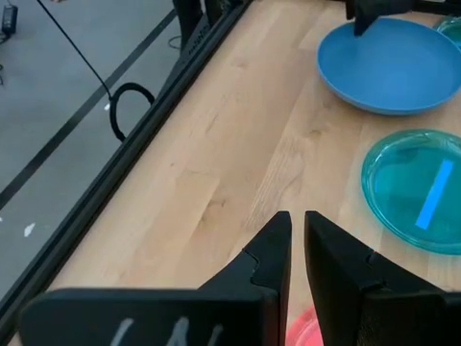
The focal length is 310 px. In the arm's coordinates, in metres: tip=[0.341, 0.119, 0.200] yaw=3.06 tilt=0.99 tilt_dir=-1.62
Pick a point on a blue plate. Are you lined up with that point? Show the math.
Blue plate: pixel (393, 70)
Where the gripper would land if lowered straight down: (292, 337)
Gap right in the picture ~ 0.162 m
Gap up in the picture ~ 0.341 m
Picture right, in the arm's axes = (cos(yaw), sin(yaw)) = (cos(3.06), sin(3.06)) = (-0.997, 0.082)
Picture up, in the arm's axes = (-sin(yaw), cos(yaw)) = (-0.082, -0.997)
Move = gap right * picture right + gap up * picture up = 0.162 * (-0.997, 0.082) + 0.341 * (-0.082, -0.997) = (-0.189, -0.327) m
Goal = tip + move = (0.341, 0.119) + (-0.189, -0.327) = (0.152, -0.208) m
Length of the move = sqrt((-0.189)**2 + (-0.327)**2) = 0.378 m
Lined up (within 0.02 m)? 0.378 >= 0.02, so no
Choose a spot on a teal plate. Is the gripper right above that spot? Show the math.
Teal plate: pixel (437, 188)
Where the gripper would land if lowered straight down: (292, 337)
Gap right in the picture ~ 0.168 m
Gap up in the picture ~ 0.144 m
Picture right, in the arm's axes = (cos(yaw), sin(yaw)) = (cos(3.06), sin(3.06)) = (-0.997, 0.082)
Picture up, in the arm's axes = (-sin(yaw), cos(yaw)) = (-0.082, -0.997)
Move = gap right * picture right + gap up * picture up = 0.168 * (-0.997, 0.082) + 0.144 * (-0.082, -0.997) = (-0.179, -0.130) m
Goal = tip + move = (0.341, 0.119) + (-0.179, -0.130) = (0.162, -0.011) m
Length of the move = sqrt((-0.179)**2 + (-0.130)**2) = 0.221 m
Lined up (within 0.02 m)? 0.221 >= 0.02, so no
